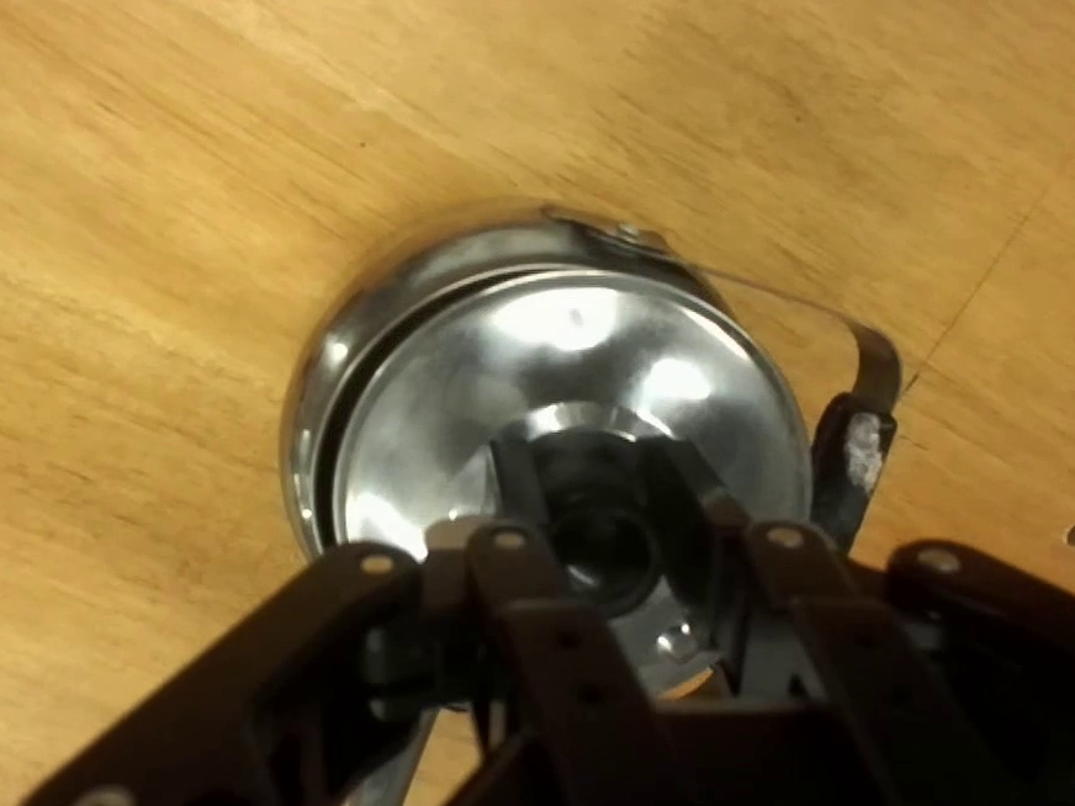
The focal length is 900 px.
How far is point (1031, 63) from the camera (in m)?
0.234
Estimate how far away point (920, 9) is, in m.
0.229
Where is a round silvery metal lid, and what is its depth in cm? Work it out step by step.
Pixel: (572, 349)
Edges: (344, 428), (786, 383)
Apparent size = √((786 − 344)² + (428 − 383)²) = 444 px
True size ≈ 8.7 cm
Depth = focal length × true size / apparent size = 900 × 8.7 / 444 = 17.6 cm
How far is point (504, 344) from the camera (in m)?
0.171
